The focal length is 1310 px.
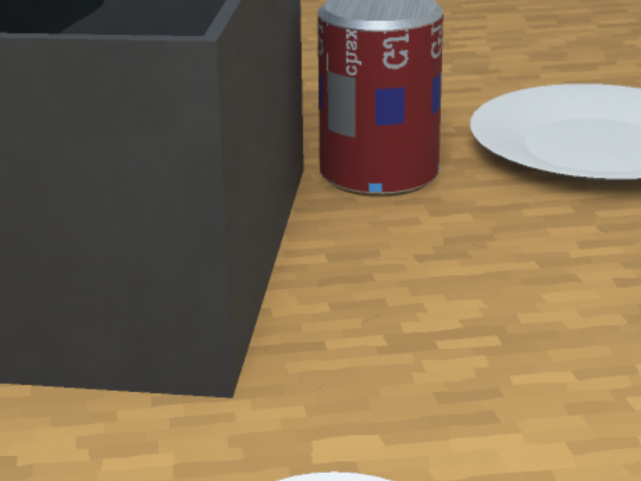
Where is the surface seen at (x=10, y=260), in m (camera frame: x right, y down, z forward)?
(-0.139, 0.009, 0.581)

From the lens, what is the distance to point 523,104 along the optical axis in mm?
894

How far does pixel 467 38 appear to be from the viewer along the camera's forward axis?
106.5 centimetres

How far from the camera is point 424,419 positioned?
585 millimetres

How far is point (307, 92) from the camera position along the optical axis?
958 millimetres

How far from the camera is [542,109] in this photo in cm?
89.4

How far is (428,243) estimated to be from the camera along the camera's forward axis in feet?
2.417

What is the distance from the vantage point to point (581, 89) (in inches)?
35.92

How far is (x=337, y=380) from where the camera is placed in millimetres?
613

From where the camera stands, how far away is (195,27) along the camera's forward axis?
31.04 inches

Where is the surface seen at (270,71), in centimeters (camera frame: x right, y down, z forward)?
(-2.6, -8.7, 67.2)
